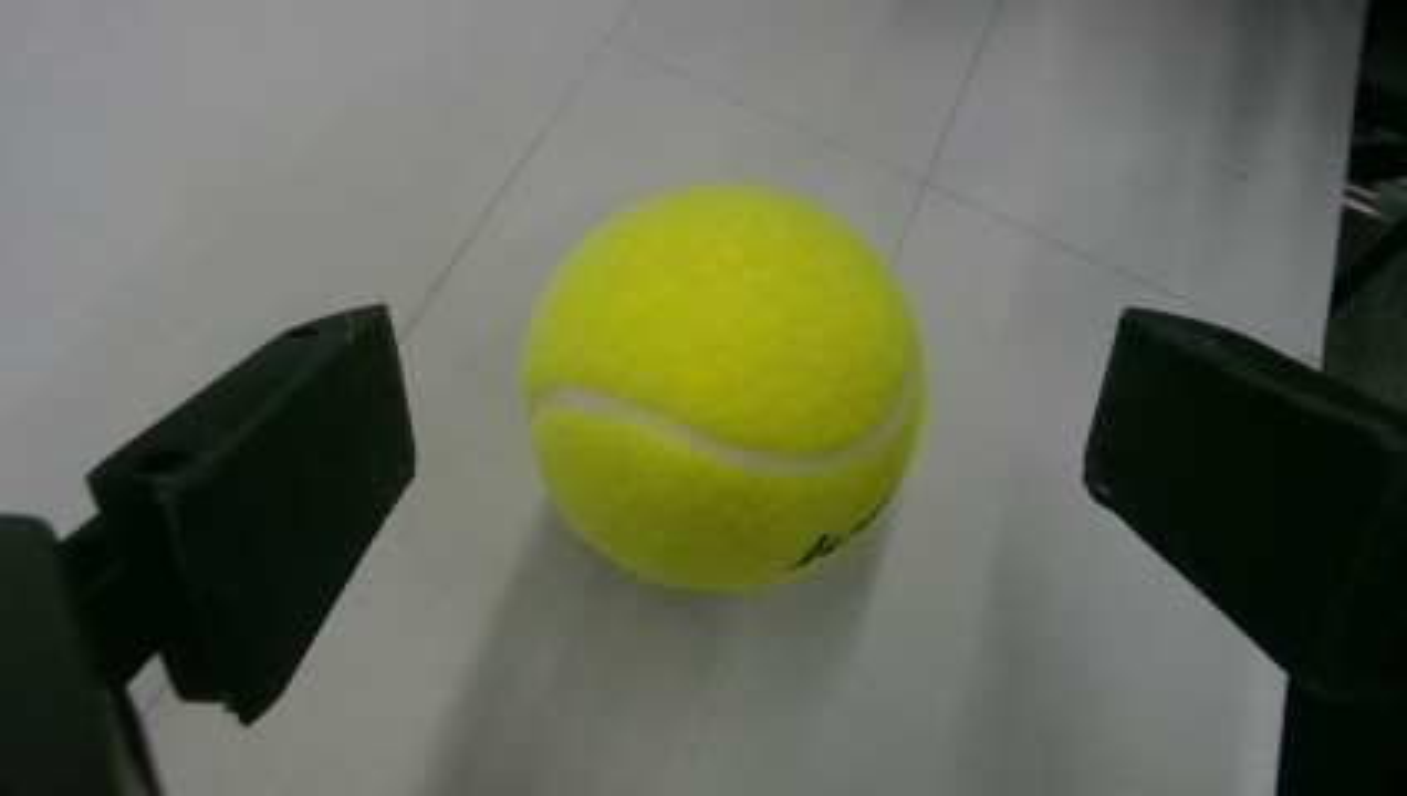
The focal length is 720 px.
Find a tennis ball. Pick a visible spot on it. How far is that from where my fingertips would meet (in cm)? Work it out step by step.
Where the fingertips would meet: at (735, 367), depth ≈ 10.8 cm
Tennis ball: at (725, 356), depth ≈ 9.2 cm
Ahead = object depth − fingertip depth = 9.2 − 10.8 = -1.6 cm
Right of the fingertips ≈ -0.2 cm
Down from the fingertips ≈ -0.1 cm
Total distance = √(ahead² + right² + down²) = √((-1.6)² + (-0.2)² + (-0.1)²) = 1.6 cm
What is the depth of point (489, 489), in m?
0.146
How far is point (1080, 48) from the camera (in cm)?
21.2
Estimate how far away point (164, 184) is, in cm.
16.1
